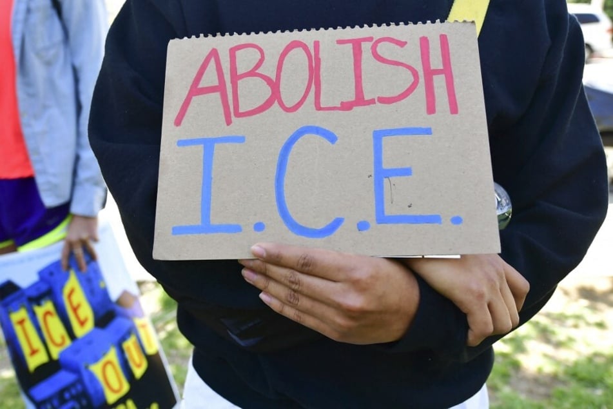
The brown cardboard surface: how long? 29.5 centimetres
Depth-wise, the white pant or the brown cardboard surface: which comes first? the brown cardboard surface
